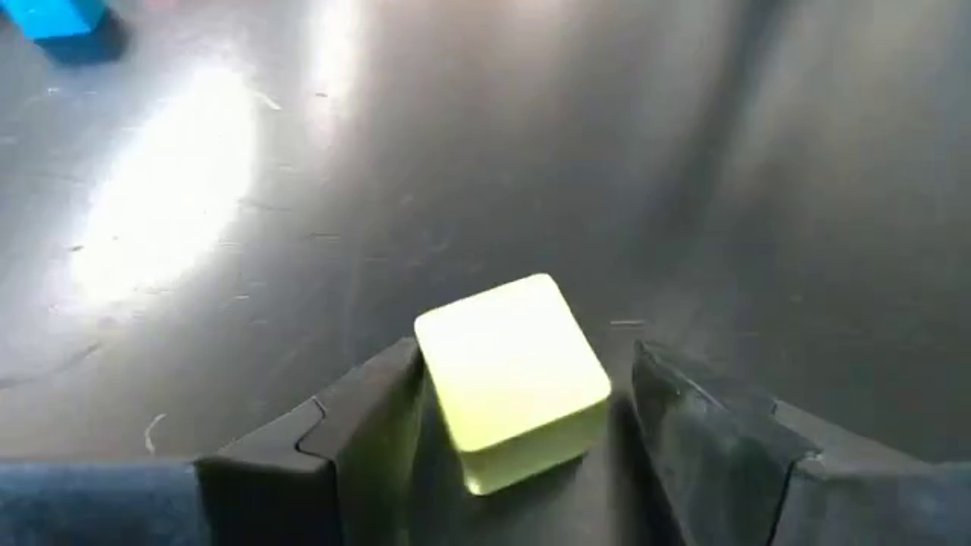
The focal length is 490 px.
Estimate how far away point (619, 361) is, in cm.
12.9
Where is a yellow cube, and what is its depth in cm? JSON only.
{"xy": [513, 378], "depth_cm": 9.4}
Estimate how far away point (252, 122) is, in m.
0.197
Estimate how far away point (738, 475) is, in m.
0.069
